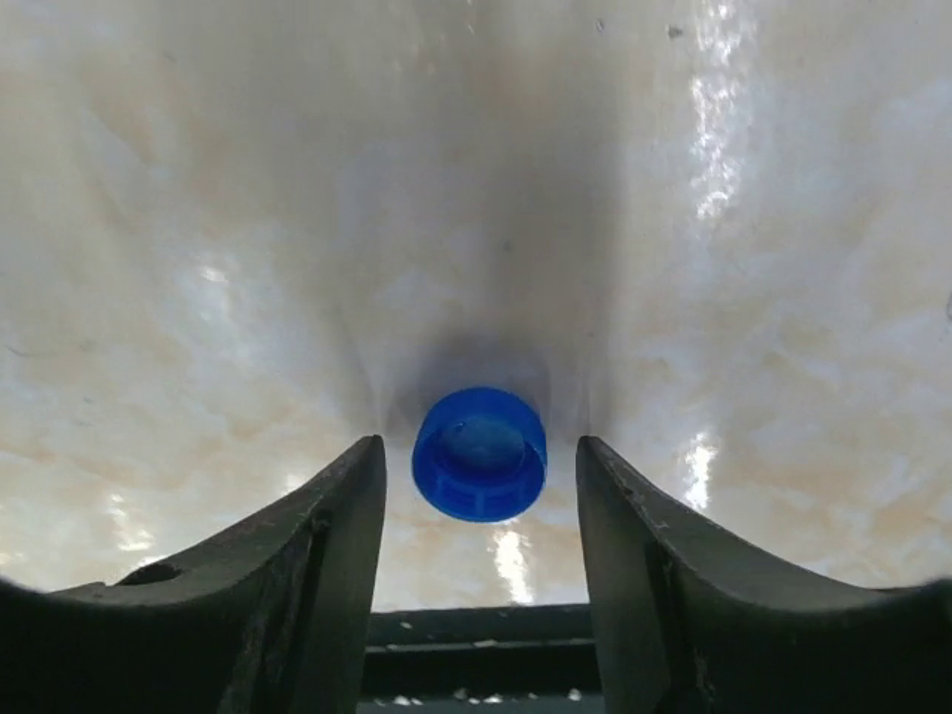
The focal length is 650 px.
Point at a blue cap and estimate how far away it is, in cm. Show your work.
Location: (478, 457)
Edges: (412, 454), (546, 454)
Apparent span = 546 − 412 = 134 px
Real span ≈ 3.0 cm
Distance = focal length × real span / apparent span = 650 × 3.0 / 134 = 14.6 cm
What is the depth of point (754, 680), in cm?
5.3
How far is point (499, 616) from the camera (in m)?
0.190
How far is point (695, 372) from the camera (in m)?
0.142
